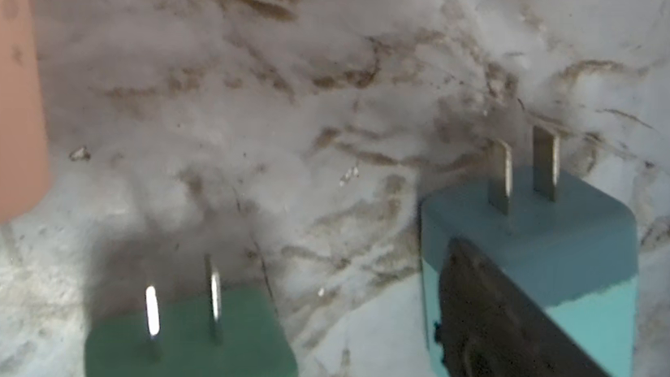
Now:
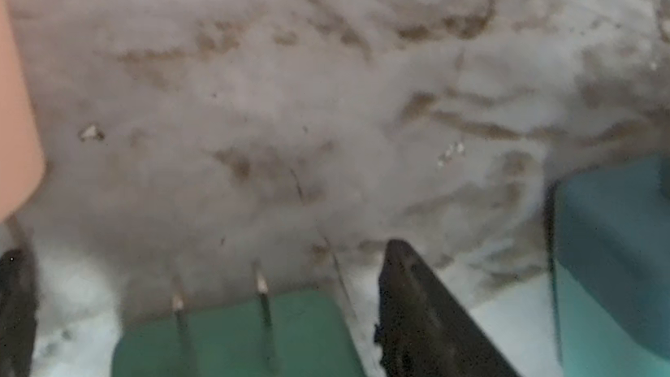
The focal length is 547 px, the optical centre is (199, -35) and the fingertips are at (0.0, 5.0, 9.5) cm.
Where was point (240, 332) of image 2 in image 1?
[193, 316]
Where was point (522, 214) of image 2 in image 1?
[400, 224]
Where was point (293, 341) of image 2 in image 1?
[233, 322]
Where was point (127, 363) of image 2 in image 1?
[100, 349]
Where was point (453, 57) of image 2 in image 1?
[351, 101]
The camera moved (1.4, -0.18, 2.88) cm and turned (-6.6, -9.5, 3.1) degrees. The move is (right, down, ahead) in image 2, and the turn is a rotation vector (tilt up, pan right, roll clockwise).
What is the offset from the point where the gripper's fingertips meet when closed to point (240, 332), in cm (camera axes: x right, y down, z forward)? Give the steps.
Match in image 1: (193, 316)
Lens distortion: small
Without the rotation = (193, 316) rotated by (6.6, 9.5, -3.1) degrees = (298, 234)
Parallax in y = 234 - 332 = -98 px
Pixels from centre = 234 - (-35) = 269 px
Depth = (focal length * move down - pixels from centre * move ahead) / parallax = (547 * (-0.18) - 269 * 2.88) / (-98) = (-98.46 - 774.72) / (-98) = -873.18 / (-98) = 8.9 cm
Right of the camera ~ 0.7 cm
Down from the camera ~ 5.6 cm
Offset = (right, down, depth) - fingertips = (0.7, 5.6, 8.9) - (0.0, 5.0, 9.5) = (0.7, 0.6, -0.6) cm
Between the fingers? yes
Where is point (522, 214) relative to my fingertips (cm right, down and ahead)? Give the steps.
Match in image 1: (400, 224)
Lens distortion: small
Without the rotation = (400, 224) rotated by (6.6, 9.5, -3.1) degrees = (511, 154)
Parallax in y = 154 - 214 = -60 px
Pixels from centre = 154 - (-35) = 189 px
Depth = (focal length * move down - pixels from centre * move ahead) / parallax = (547 * (-0.18) - 189 * 2.88) / (-60) = (-98.46 - 544.32) / (-60) = -642.78 / (-60) = 10.7 cm
Right of the camera ~ 6.3 cm
Down from the camera ~ 4.5 cm
Offset = (right, down, depth) - fingertips = (6.3, 4.5, 10.7) - (0.0, 5.0, 9.5) = (6.3, -0.5, 1.2) cm
Between the fingers? no
